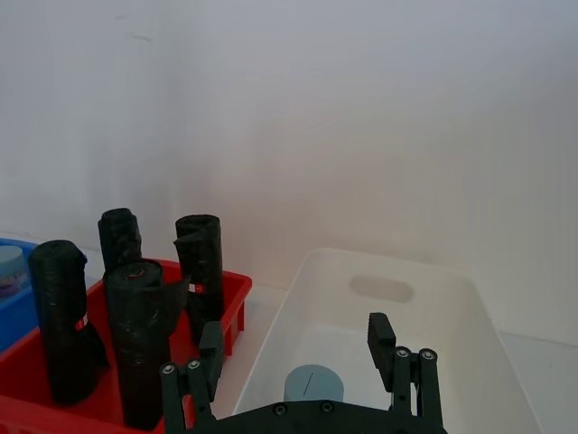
If I'm looking through this camera, how far away is pixel (407, 267) in centimetres? Round it. Answer in JSON.
Answer:
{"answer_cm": 43}
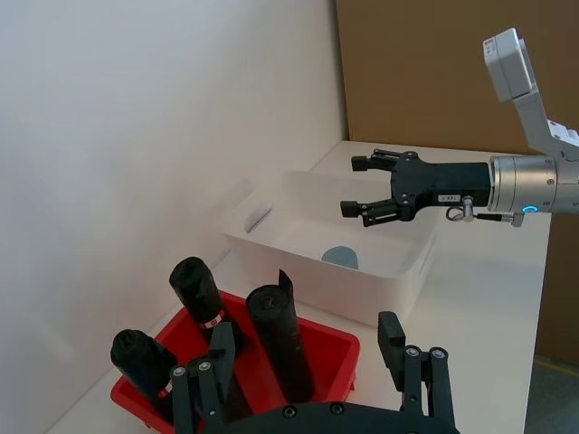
If I'm looking through this camera, how far away is pixel (45, 251) in centimetres? Round it. Answer in JSON.
Answer:
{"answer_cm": 40}
